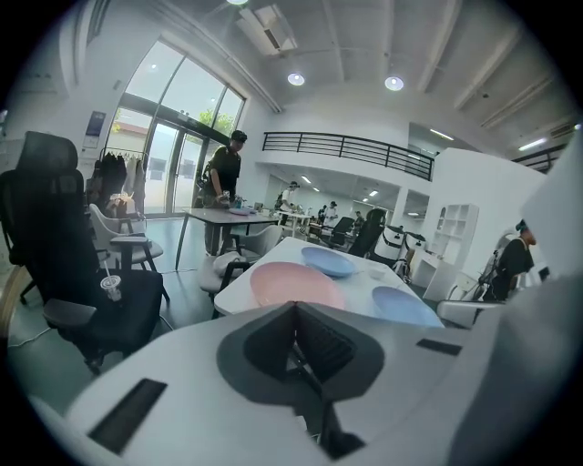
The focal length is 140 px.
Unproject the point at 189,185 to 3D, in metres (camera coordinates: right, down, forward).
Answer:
(-2.968, -1.487, 3.324)

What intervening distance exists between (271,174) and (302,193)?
215.2 centimetres

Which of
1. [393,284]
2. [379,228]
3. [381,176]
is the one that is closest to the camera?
[393,284]

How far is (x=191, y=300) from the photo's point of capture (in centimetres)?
102.3

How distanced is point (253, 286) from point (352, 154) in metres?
4.975

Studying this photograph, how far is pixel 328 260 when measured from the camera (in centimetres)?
65.0

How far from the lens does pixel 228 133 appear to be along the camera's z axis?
3.816 metres

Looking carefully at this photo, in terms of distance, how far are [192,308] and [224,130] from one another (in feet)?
16.794

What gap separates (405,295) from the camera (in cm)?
37.0

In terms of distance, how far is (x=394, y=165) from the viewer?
3.437 meters

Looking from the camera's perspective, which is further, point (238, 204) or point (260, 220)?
point (238, 204)

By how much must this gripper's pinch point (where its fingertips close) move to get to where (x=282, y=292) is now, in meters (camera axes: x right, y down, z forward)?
(-0.031, 0.101, 0.250)

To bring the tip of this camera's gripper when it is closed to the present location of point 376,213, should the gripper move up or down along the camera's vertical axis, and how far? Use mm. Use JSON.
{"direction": "up", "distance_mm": 297}

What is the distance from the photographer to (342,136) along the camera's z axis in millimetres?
3870

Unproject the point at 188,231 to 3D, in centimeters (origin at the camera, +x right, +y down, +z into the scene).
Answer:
(-220.8, -10.1, 254.5)

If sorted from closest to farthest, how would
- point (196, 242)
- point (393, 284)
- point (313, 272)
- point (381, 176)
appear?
point (313, 272) → point (393, 284) → point (196, 242) → point (381, 176)

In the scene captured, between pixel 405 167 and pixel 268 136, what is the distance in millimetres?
5165

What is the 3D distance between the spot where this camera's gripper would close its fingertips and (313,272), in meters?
0.338

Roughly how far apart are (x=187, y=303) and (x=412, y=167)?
584.4 centimetres

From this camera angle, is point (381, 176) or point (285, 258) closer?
point (285, 258)

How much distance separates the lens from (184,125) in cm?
240.5

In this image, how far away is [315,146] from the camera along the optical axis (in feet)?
14.052

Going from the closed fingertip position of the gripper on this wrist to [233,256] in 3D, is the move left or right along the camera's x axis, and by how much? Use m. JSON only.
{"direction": "left", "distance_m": 0.402}

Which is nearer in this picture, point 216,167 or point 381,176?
point 216,167

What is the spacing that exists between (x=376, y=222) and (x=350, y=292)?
119.6cm

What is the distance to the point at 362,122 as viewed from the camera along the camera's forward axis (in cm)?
359.6

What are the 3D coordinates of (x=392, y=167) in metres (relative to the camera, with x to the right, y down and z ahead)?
(3.108, -2.120, 3.442)
